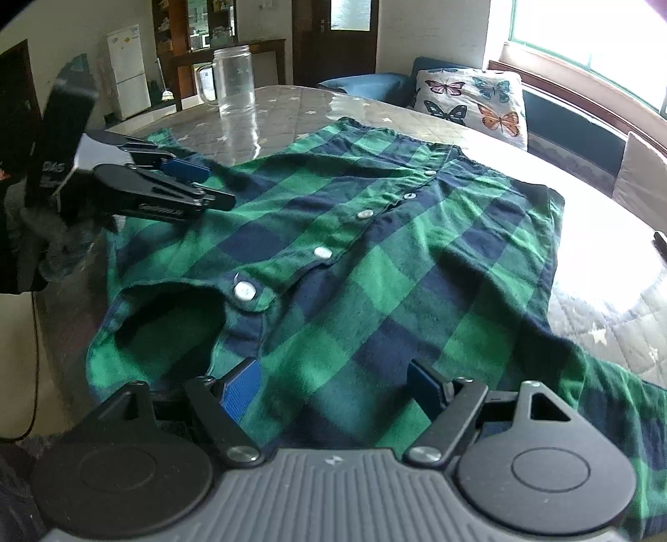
**distance camera the spot at pixel (167, 194)
Use millimeters. Roughly is fine. Return JSON.**
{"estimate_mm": 196}

**distance camera the spot at pixel (427, 61)
Use millimeters. Roughly is fine. Return JSON.**
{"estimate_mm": 1481}

**distance camera the spot at pixel (292, 279)
Use millimeters. Roughly is fine. Return JSON.**
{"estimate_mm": 196}

**distance camera the spot at pixel (177, 101)
Use millimeters. Roughly is fine. Return JSON.**
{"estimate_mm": 2309}

**distance camera the spot at pixel (229, 425)
Use millimeters. Roughly is fine. Return JSON.**
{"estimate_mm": 66}

**distance camera the spot at pixel (452, 51)
Use millimeters. Roughly is fine. Return JSON.**
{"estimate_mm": 1406}

